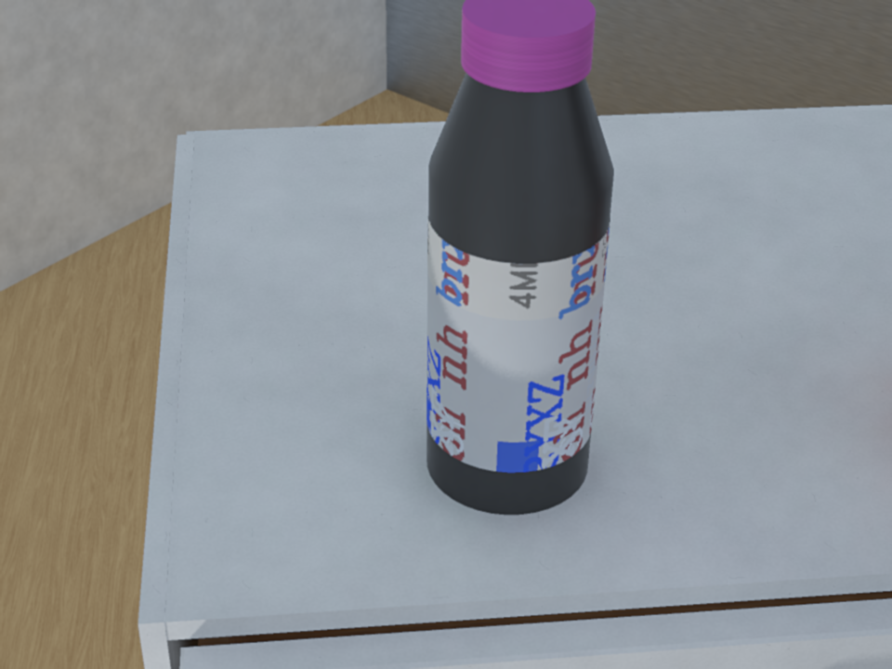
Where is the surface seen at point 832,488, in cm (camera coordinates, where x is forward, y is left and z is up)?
(41.1, -10.5, -4.2)

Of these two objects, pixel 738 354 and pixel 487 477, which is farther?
pixel 738 354

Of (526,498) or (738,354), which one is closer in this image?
(526,498)

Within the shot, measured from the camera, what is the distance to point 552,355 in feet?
1.220

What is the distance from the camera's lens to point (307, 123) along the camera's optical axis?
386.9cm

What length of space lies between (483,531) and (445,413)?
0.108ft

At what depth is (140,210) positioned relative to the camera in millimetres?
3515

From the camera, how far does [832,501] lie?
16.01 inches

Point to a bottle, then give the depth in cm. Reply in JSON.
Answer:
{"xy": [517, 260], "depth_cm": 35.4}

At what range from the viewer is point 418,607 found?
1.226ft

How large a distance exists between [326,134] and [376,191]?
47mm

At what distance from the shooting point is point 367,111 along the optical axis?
13.027 ft

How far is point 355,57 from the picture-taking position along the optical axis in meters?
3.921

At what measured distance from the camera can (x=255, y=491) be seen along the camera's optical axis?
1.334ft

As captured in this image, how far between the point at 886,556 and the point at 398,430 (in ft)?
0.446

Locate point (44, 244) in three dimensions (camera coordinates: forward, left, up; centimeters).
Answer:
(331.9, 88.0, 19.6)

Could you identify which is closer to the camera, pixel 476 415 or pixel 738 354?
pixel 476 415

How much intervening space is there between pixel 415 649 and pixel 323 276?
6.17 inches
